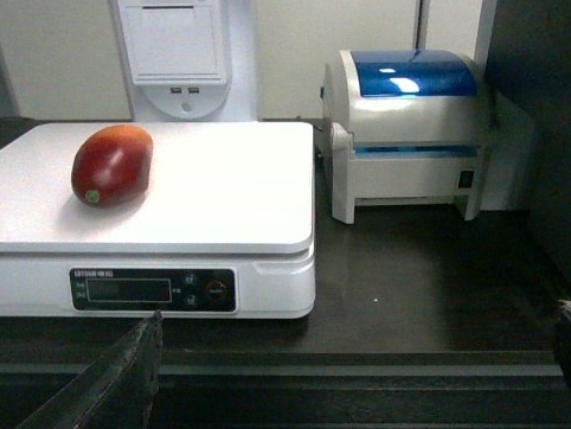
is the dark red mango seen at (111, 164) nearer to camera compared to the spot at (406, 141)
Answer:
Yep
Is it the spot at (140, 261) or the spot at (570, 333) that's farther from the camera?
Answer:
That's the spot at (140, 261).
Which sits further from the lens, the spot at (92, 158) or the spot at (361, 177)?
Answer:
The spot at (361, 177), I'd say.
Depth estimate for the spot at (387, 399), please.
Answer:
16.6 inches.
